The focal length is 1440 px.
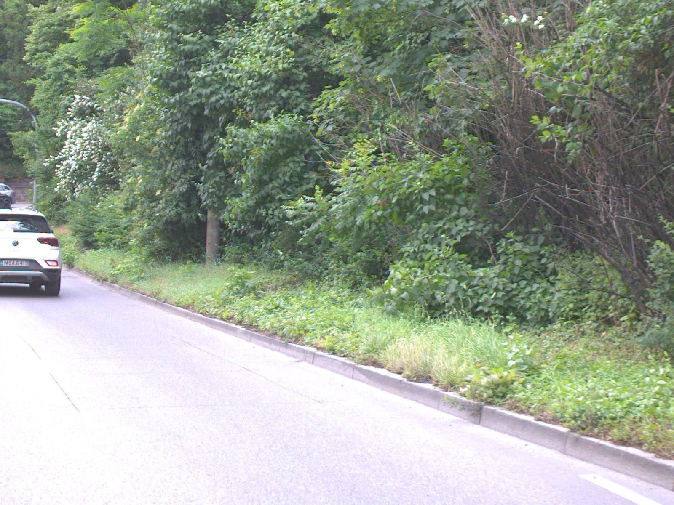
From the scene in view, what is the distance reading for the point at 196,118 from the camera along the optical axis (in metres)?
25.2

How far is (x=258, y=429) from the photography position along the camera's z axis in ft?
34.7

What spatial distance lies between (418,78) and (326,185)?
8.02ft

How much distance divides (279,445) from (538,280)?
5.77 m

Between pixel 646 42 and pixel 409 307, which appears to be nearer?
pixel 646 42

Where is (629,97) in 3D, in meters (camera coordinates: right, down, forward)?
(2.68, -1.41, 13.25)

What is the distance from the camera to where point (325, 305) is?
1784cm

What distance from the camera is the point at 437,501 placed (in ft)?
26.0

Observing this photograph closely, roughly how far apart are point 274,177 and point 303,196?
1.76ft

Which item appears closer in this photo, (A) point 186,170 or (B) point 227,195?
(B) point 227,195

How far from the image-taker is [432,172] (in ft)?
54.4

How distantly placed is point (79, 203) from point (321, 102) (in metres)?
28.2

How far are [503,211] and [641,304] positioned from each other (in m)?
2.86

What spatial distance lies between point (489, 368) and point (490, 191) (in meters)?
5.06

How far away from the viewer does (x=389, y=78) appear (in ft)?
62.5

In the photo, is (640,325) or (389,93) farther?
(389,93)

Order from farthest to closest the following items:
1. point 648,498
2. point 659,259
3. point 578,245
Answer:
1. point 578,245
2. point 659,259
3. point 648,498

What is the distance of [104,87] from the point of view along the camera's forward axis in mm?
42512

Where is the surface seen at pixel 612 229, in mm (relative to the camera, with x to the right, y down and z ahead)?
(2478, -205, 13031)

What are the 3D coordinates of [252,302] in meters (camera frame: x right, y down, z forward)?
(-1.09, 0.65, 18.64)

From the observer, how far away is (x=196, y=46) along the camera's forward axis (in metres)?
24.2

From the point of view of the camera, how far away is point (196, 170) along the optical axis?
2684 cm

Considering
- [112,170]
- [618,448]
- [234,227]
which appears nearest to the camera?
[618,448]
